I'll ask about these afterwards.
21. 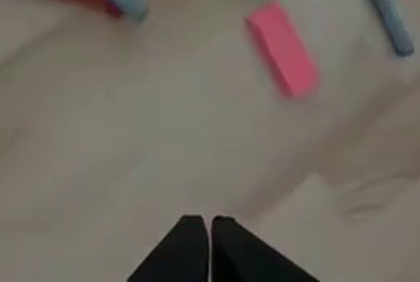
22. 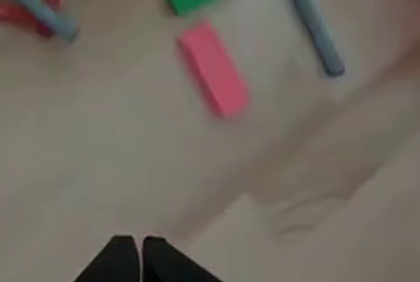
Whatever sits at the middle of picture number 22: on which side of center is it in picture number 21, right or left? right
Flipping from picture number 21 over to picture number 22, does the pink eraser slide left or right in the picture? left
